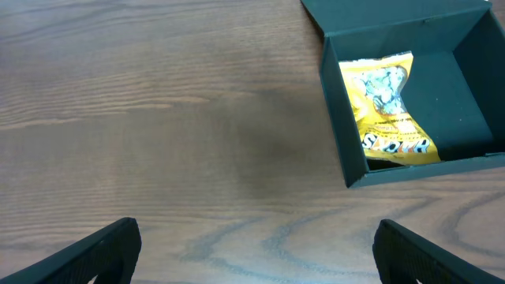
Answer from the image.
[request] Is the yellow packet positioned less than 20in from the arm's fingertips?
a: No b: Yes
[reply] b: Yes
